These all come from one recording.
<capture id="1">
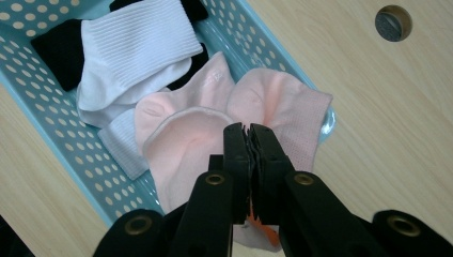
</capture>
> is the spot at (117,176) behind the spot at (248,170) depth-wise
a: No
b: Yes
b: Yes
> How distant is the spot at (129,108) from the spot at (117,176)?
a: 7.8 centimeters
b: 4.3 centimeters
a: 7.8 centimeters
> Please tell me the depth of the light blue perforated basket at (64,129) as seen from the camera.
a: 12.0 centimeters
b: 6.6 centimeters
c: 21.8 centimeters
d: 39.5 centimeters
c: 21.8 centimeters
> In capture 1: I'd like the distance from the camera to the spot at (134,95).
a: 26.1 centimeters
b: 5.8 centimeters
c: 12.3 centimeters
a: 26.1 centimeters
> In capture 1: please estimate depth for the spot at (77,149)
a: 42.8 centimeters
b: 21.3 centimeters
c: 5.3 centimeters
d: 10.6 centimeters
b: 21.3 centimeters
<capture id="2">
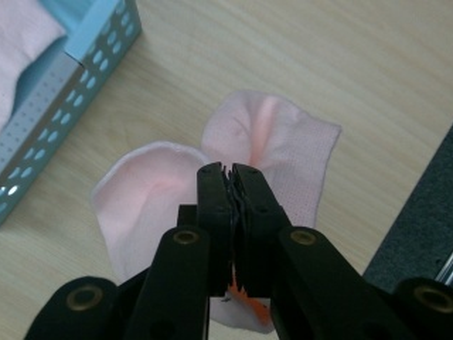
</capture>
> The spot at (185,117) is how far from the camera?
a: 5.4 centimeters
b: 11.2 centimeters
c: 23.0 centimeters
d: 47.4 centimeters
c: 23.0 centimeters
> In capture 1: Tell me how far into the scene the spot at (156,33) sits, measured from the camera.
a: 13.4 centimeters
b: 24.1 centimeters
b: 24.1 centimeters
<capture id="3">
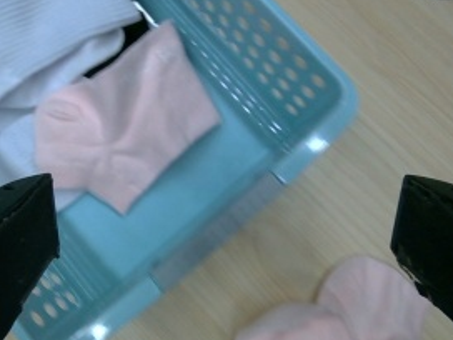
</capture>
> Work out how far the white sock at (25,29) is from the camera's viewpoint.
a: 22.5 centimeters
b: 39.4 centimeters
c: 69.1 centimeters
a: 22.5 centimeters
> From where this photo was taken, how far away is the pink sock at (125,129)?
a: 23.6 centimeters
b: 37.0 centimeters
a: 23.6 centimeters
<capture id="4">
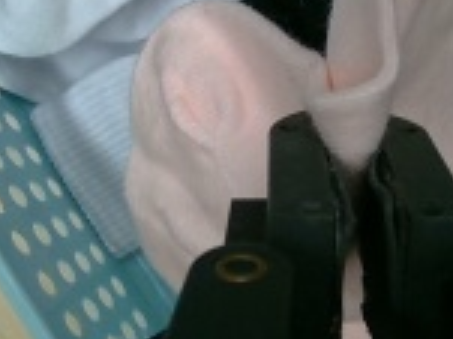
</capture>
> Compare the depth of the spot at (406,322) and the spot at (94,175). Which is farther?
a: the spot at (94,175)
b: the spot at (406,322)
a: the spot at (94,175)
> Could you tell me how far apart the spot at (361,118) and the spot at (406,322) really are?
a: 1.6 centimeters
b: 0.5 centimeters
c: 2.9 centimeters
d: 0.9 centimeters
c: 2.9 centimeters
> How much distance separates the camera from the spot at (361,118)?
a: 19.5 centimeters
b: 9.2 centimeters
b: 9.2 centimeters
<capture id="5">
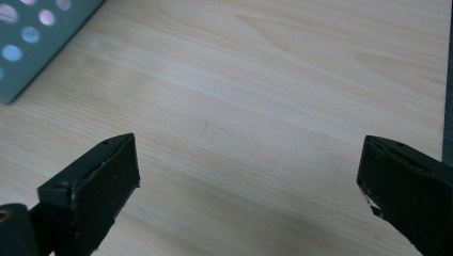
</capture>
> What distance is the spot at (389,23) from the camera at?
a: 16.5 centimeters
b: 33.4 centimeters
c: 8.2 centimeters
a: 16.5 centimeters
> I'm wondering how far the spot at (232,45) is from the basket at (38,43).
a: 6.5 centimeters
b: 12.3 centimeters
b: 12.3 centimeters
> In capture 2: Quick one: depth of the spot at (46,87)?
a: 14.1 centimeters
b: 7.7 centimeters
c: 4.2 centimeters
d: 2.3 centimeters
a: 14.1 centimeters
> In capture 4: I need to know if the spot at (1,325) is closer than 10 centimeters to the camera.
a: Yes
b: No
b: No
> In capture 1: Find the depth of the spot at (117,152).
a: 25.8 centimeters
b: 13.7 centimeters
a: 25.8 centimeters
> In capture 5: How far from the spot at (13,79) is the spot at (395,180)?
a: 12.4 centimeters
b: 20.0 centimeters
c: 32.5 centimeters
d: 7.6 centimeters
b: 20.0 centimeters
